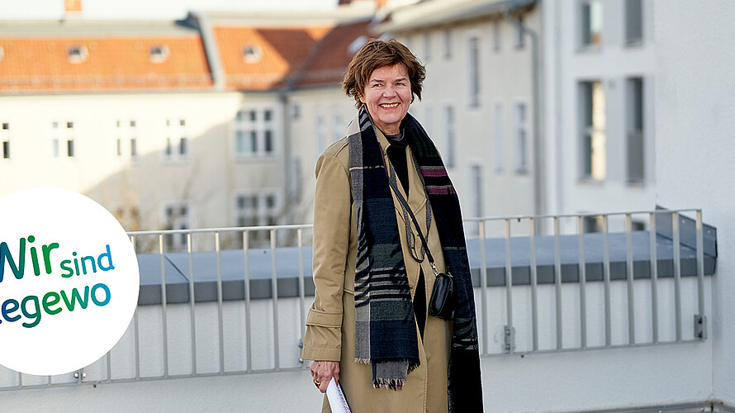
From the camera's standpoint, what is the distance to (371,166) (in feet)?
12.4

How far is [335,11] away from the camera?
53.2 metres

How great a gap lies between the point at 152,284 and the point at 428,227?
2247 millimetres

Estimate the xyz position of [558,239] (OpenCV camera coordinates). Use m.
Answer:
(1.02, 0.18, 6.00)

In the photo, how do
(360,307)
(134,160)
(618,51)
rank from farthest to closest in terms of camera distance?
(134,160)
(618,51)
(360,307)

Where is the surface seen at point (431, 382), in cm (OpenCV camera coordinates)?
(22, 61, 390)

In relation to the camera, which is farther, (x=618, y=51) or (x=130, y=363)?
(x=618, y=51)

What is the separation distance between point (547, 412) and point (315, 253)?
285 cm

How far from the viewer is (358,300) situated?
12.5 ft

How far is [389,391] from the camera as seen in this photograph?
151 inches

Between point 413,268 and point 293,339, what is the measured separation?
2.18 meters

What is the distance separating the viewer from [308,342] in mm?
3799

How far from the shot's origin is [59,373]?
5234 mm

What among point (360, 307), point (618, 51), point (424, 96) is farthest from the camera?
point (424, 96)

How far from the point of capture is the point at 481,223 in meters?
6.09

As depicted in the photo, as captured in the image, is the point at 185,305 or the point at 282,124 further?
the point at 282,124

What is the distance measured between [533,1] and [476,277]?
22.5 metres

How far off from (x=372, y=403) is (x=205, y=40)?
45789 mm

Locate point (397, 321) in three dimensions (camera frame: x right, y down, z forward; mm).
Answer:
(101, 386, 3762)

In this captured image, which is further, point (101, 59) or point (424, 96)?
point (101, 59)

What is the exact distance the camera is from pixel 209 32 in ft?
159

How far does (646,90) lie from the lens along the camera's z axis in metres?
23.5

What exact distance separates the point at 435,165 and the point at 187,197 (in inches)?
1572
